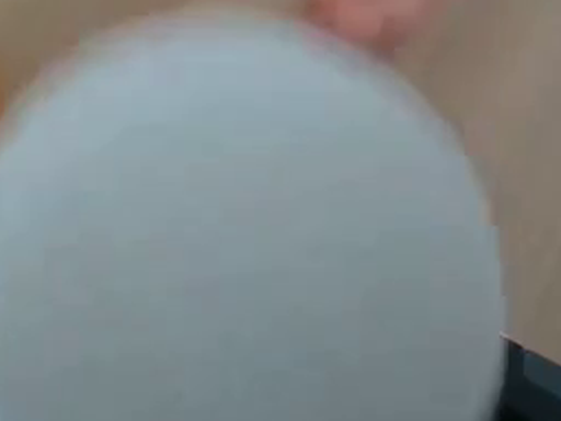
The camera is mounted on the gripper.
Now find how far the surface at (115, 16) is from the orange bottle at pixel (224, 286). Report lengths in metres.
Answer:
~0.084 m.
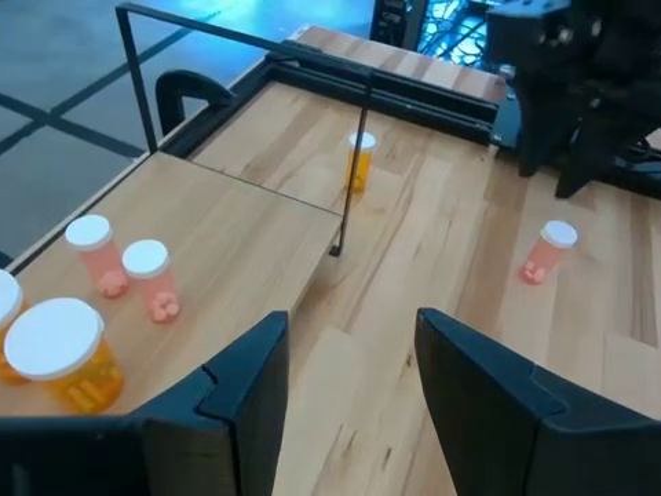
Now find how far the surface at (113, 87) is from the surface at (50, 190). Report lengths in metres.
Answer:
~0.724 m.
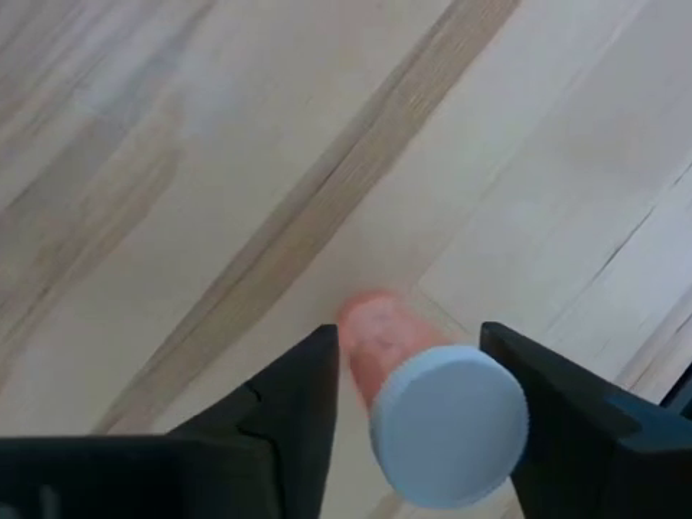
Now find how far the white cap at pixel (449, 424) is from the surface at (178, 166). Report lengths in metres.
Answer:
~0.089 m.
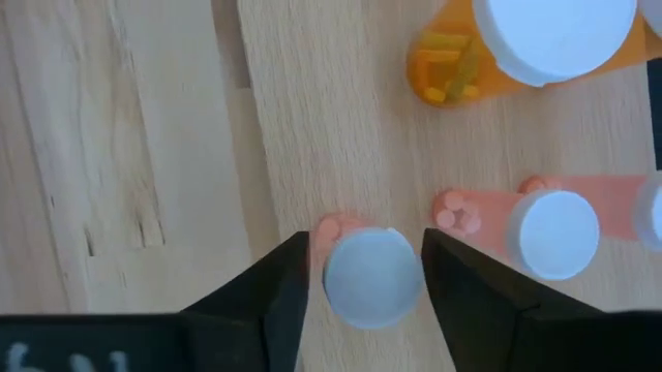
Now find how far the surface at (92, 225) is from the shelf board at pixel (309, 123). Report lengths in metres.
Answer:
~0.131 m.
